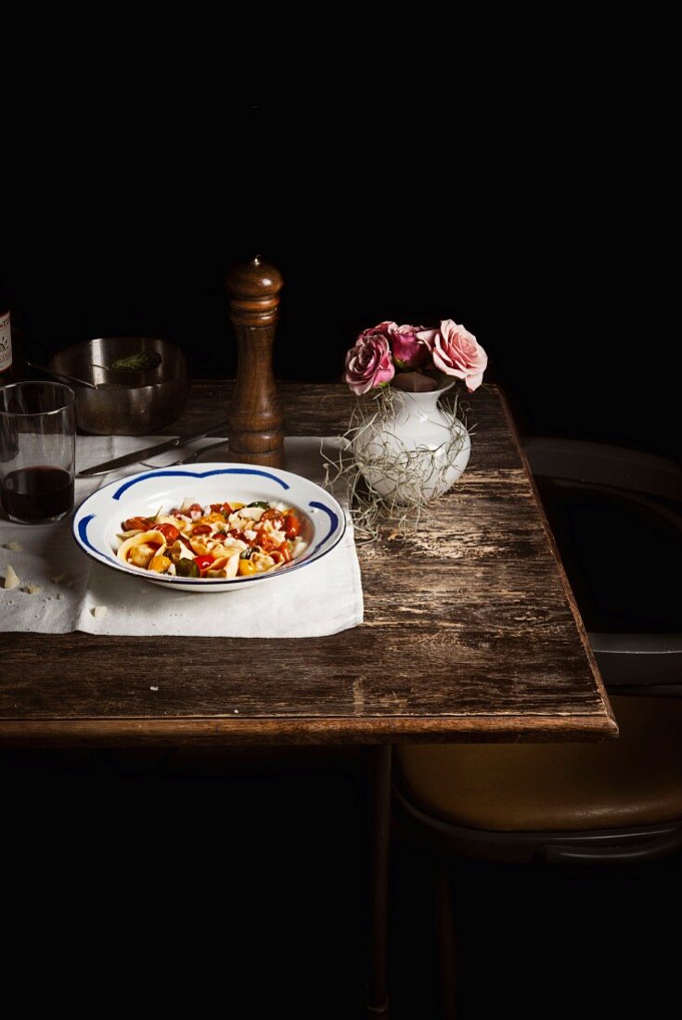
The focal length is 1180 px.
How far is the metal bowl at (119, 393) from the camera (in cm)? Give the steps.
Edges: (51, 372), (188, 372)
Physical span parallel to the image plane ≈ 22.9 cm
Span in the image = 188 - 51 = 137 px
Distance = focal length · physical span / span in the image = 1180 · 22.9 / 137 = 197.2 cm
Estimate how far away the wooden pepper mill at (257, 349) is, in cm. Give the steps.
Edges: (256, 257), (255, 464)
Physical span parallel to the image plane ≈ 31.2 cm
Span in the image = √((256 - 255)² + (464 - 257)²) = 207 px
Distance = focal length · physical span / span in the image = 1180 · 31.2 / 207 = 177.9 cm
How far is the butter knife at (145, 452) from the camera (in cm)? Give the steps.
Edges: (77, 478), (228, 424)
Physical span parallel to the image plane ≈ 25.1 cm
Span in the image = √((228 - 77)² + (478 - 424)²) = 160 px
Distance = focal length · physical span / span in the image = 1180 · 25.1 / 160 = 185.1 cm
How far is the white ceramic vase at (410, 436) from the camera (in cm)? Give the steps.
Edges: (410, 391), (410, 504)
Physical span parallel to the image plane ≈ 16.5 cm
Span in the image = 504 - 391 = 113 px
Distance = focal length · physical span / span in the image = 1180 · 16.5 / 113 = 172.3 cm
